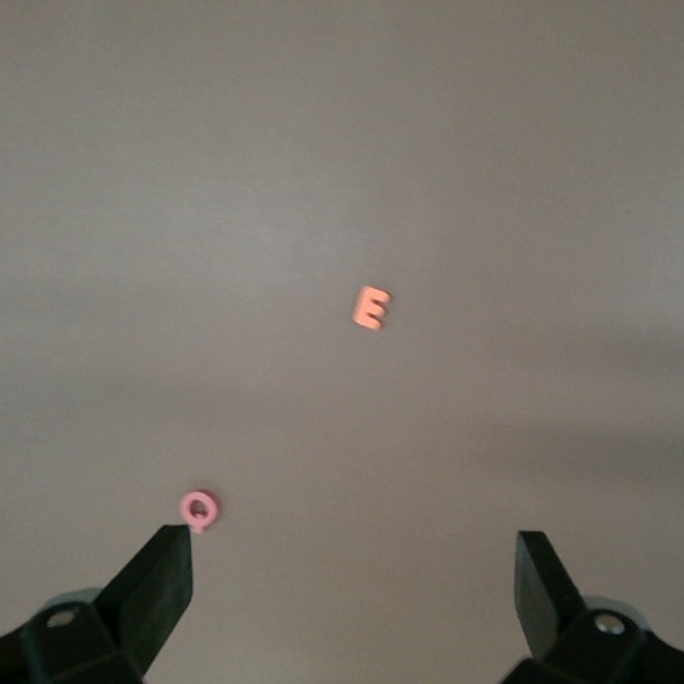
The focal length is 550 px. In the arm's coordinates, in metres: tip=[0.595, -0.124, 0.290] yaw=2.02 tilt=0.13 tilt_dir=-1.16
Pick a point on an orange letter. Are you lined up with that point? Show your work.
Orange letter: at (371, 309)
Spot straight below the gripper: (423, 393)
Error right in the picture ≈ -0.042 m
Error up in the picture ≈ 0.070 m
Picture right, in the arm's axes = (cos(yaw), sin(yaw)) = (cos(2.02), sin(2.02)) = (-0.434, 0.901)
Picture up, in the arm's axes = (-sin(yaw), cos(yaw)) = (-0.901, -0.434)
Move = error right × picture right + error up × picture up = -0.042 × (-0.434, 0.901) + 0.070 × (-0.901, -0.434) = (-0.045, -0.068) m
Goal = tip + move = (0.595, -0.124) + (-0.045, -0.068) = (0.550, -0.192) m
Distance to move = √((-0.045)² + (-0.068)²) = 0.082 m
Lined up (within 0.02 m)? 0.082 ≥ 0.02, so no
